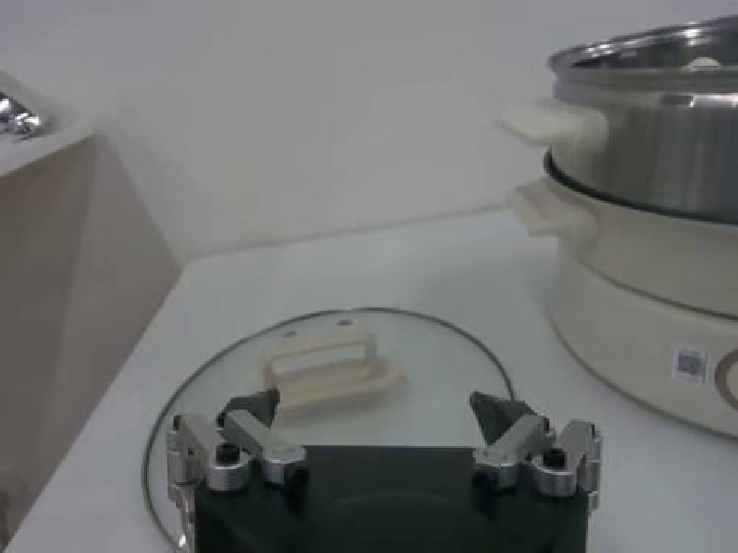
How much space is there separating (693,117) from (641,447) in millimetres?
205

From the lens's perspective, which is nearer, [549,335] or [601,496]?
[601,496]

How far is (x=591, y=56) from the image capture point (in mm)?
403

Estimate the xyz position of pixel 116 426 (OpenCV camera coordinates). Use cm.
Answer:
(-21.8, 12.9, 41.9)

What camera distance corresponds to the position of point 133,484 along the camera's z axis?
14.14 inches

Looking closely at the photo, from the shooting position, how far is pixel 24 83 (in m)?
0.615

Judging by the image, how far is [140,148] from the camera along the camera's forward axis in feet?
2.146

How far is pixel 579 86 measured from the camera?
30.4cm

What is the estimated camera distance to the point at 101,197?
683 millimetres

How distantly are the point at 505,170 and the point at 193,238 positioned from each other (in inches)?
17.71

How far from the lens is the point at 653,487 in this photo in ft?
0.976

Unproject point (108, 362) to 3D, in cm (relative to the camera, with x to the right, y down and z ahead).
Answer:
(-43.0, 14.2, 80.2)

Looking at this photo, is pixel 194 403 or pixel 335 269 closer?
pixel 194 403

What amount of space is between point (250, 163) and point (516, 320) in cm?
40.9

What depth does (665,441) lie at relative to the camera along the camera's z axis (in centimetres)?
32.4

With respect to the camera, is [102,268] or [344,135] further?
[102,268]

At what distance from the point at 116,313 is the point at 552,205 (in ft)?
2.218

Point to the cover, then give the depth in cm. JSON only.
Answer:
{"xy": [328, 338], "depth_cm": 37.3}
